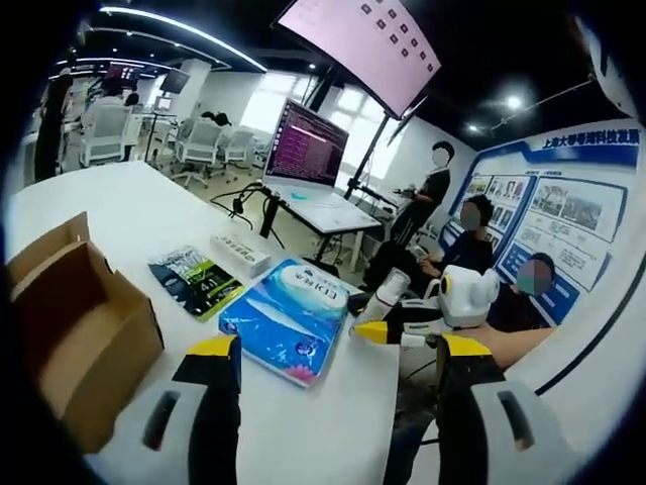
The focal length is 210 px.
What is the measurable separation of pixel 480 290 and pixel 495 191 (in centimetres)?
298.0

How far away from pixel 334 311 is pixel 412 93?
83.3cm

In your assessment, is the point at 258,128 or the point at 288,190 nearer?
the point at 288,190

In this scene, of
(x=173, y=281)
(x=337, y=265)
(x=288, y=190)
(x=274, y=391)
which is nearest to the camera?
(x=274, y=391)

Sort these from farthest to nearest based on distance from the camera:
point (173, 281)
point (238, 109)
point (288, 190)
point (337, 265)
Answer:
point (238, 109), point (337, 265), point (288, 190), point (173, 281)

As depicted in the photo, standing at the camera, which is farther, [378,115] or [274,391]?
[378,115]

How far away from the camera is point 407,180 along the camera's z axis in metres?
3.921

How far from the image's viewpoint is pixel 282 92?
3.943 m

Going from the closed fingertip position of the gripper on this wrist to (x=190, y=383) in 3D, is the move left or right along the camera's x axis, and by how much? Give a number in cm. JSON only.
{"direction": "left", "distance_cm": 5.5}

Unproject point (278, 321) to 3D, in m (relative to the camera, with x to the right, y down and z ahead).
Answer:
(-0.071, 0.093, 0.243)

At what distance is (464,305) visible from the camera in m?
0.222

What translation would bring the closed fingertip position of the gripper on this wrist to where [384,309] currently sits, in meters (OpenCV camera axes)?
(0.067, 0.034, 0.146)

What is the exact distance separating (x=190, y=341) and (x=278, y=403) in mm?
134

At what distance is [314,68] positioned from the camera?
10.909 feet

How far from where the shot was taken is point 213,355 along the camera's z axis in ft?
0.245

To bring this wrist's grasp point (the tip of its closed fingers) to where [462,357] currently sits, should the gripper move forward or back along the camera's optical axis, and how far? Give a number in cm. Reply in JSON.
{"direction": "back", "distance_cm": 4.7}

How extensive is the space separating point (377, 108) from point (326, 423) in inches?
190.02

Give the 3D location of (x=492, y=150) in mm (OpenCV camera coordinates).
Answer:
(2761, -1691, 2721)

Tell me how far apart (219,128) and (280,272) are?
9.426 ft

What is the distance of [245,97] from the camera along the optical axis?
4.005 metres

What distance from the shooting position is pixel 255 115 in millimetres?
4153

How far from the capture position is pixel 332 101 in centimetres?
392.6

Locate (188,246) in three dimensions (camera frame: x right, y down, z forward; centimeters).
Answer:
(-29.5, 0.0, 35.2)

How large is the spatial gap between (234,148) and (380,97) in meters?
3.089

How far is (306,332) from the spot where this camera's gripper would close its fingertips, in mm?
137

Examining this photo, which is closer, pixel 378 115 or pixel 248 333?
pixel 248 333

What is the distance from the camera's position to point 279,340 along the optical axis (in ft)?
0.733
